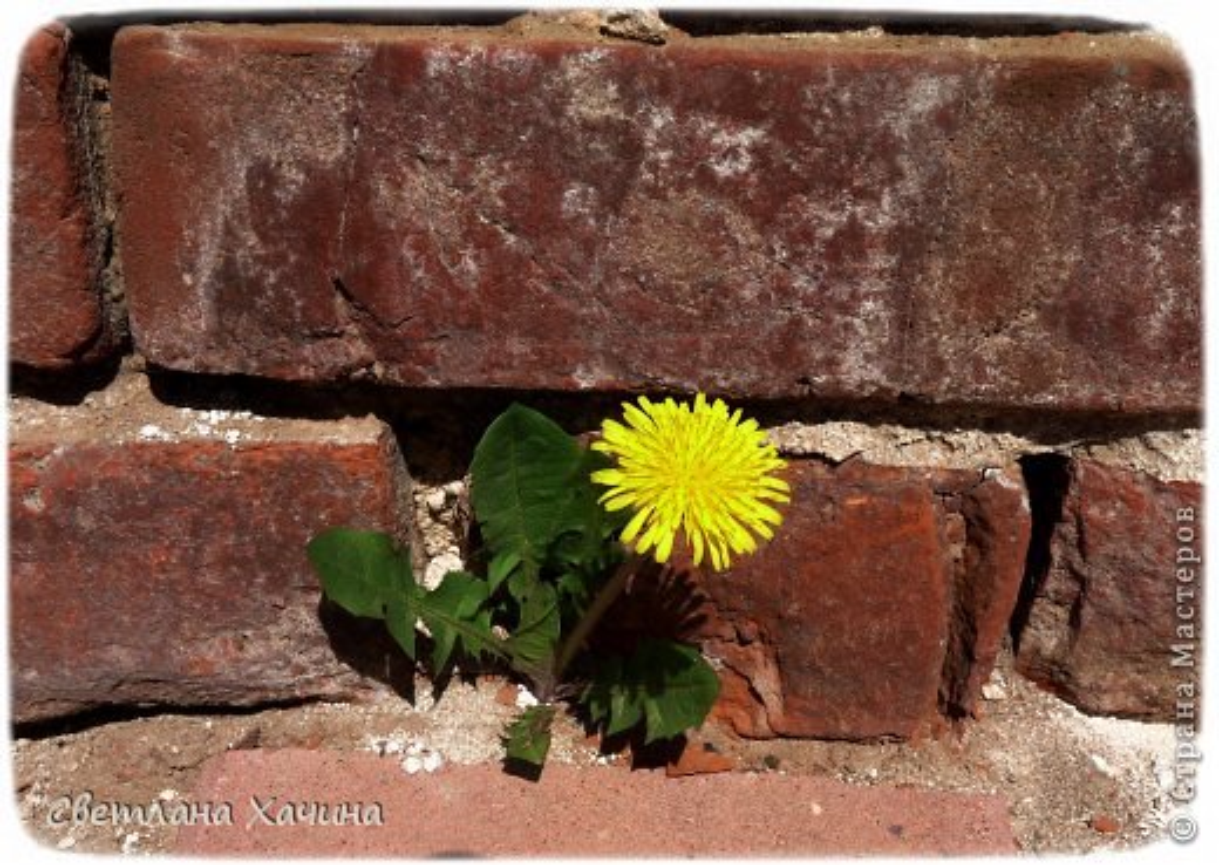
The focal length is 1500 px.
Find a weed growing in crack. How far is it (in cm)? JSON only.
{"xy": [577, 563], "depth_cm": 31.7}
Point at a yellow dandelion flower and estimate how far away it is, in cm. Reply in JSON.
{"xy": [690, 479], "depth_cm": 27.7}
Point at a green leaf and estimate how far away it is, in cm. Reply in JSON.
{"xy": [523, 484], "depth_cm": 30.9}
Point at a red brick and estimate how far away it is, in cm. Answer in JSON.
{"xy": [669, 214], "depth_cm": 28.7}
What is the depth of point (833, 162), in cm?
28.3
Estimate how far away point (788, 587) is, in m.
0.319
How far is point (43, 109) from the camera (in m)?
0.283
